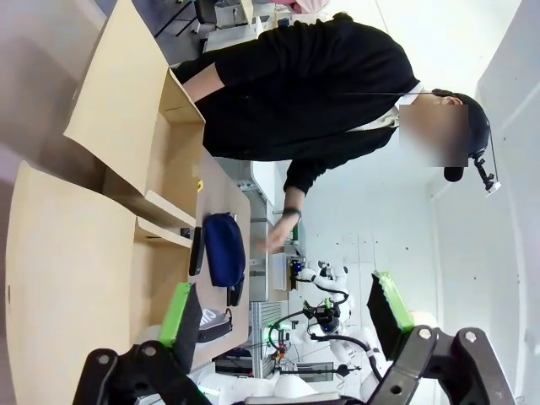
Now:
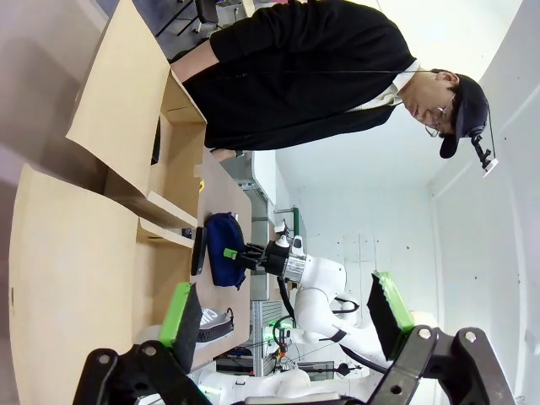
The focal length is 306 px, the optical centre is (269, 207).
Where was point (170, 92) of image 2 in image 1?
[169, 92]
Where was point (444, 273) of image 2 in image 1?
[443, 274]
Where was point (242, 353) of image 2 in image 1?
[241, 354]
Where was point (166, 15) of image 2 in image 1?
[165, 16]
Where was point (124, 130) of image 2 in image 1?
[122, 128]
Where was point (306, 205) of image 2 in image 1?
[306, 206]
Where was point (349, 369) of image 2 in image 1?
[349, 370]
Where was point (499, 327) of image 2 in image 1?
[498, 328]
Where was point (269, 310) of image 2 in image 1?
[268, 310]
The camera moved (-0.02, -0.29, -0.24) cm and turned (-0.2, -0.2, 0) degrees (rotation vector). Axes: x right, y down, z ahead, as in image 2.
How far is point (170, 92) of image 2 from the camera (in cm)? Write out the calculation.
In image 1: (169, 92)
Lens distortion: too large to triangulate
Depth ≈ 55.1 cm
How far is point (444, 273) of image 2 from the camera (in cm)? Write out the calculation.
In image 1: (443, 274)
Lens distortion: too large to triangulate
Depth ≈ 288.5 cm
